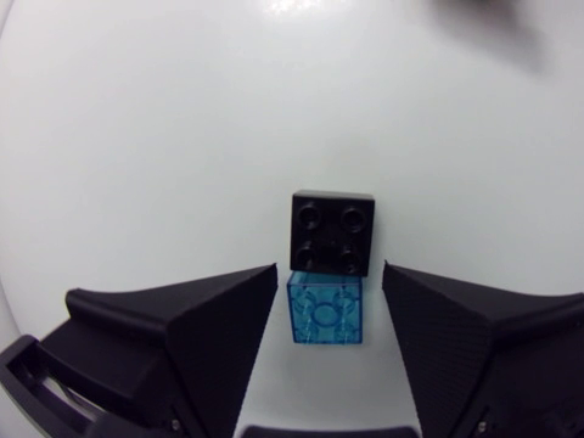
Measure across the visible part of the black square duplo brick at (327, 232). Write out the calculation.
Physical size ≈ 3.6 cm
Edge pixels: (291, 230), (371, 235)
Apparent size = √((371 - 291)² + (235 - 230)²) = 80 px
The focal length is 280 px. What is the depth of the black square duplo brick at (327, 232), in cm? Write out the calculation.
Distance from the camera = focal length · physical size / apparent size = 280 · 3.6 / 80 = 12.6 cm
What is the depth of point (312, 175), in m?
0.121
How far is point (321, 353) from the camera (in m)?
0.132
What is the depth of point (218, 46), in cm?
11.7
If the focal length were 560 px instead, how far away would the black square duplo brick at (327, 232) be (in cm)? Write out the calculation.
Distance from the camera = focal length · physical size / apparent size = 560 · 3.6 / 80 = 25.2 cm
